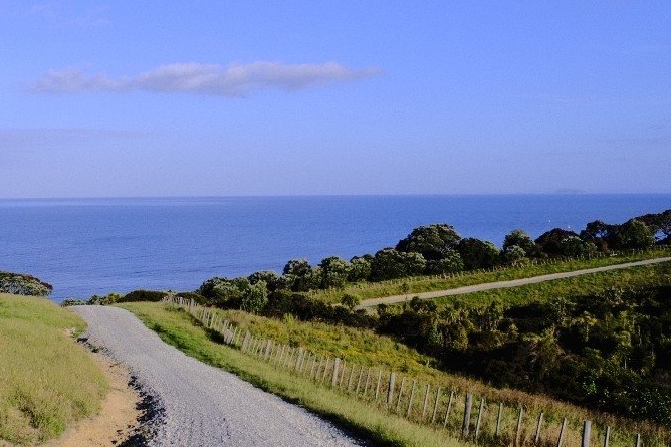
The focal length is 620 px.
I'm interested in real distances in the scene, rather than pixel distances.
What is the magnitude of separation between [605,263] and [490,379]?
42.4 metres

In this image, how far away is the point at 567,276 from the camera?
6599cm

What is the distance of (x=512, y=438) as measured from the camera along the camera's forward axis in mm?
15987

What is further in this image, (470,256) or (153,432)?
(470,256)

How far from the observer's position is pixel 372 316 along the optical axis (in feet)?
164

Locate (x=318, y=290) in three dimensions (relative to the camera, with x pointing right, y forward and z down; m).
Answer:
(-1.85, 67.17, 7.37)

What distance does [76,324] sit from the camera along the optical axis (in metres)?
33.9

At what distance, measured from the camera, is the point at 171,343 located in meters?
30.7

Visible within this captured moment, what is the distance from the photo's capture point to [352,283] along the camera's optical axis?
72.5 metres

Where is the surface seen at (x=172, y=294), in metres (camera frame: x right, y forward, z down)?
(-16.60, 61.93, 7.28)

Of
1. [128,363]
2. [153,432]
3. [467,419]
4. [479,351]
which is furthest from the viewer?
[479,351]

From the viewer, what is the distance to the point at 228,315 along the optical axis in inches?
1710

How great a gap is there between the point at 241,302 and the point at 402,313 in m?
14.0

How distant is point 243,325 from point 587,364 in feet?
69.2

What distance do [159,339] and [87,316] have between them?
9.62 meters

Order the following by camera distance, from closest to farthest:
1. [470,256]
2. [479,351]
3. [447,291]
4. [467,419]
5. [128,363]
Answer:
[467,419], [128,363], [479,351], [447,291], [470,256]

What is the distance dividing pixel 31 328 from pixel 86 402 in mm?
12704

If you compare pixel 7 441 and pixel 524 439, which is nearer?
pixel 7 441

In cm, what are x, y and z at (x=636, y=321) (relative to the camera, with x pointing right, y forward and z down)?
(2261, 4760, 745)

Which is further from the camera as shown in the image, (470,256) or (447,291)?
(470,256)

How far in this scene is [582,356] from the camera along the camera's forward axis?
132ft

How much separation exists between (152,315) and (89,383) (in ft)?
78.8

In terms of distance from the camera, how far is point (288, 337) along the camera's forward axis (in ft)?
124
